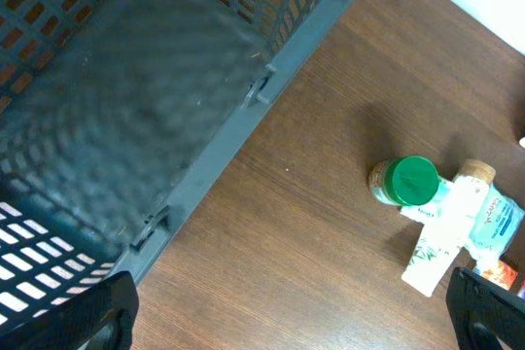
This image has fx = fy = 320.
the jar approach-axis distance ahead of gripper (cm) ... 29.1
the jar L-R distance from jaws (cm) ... right: 14.1
